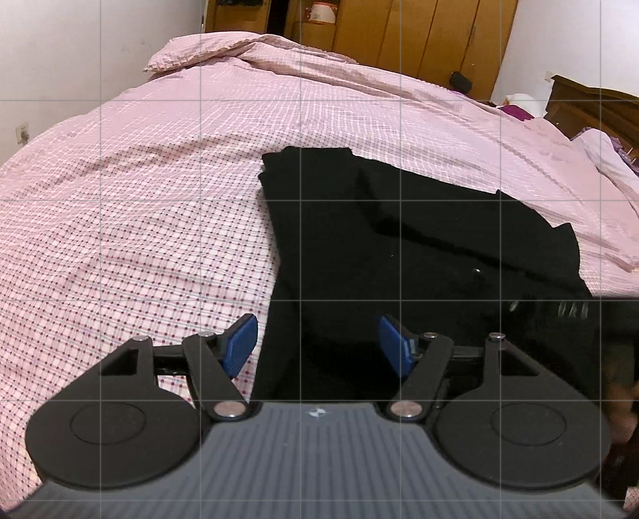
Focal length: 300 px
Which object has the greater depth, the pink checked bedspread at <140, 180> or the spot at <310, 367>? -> The pink checked bedspread at <140, 180>
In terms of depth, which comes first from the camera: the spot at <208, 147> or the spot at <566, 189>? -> The spot at <208, 147>
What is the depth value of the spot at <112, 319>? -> Roughly 16.7 cm
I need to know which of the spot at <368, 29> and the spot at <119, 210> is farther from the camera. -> The spot at <368, 29>
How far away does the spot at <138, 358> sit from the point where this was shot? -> Roughly 8.0 cm
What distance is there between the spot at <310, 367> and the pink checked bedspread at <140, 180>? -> Roughly 27.4 cm
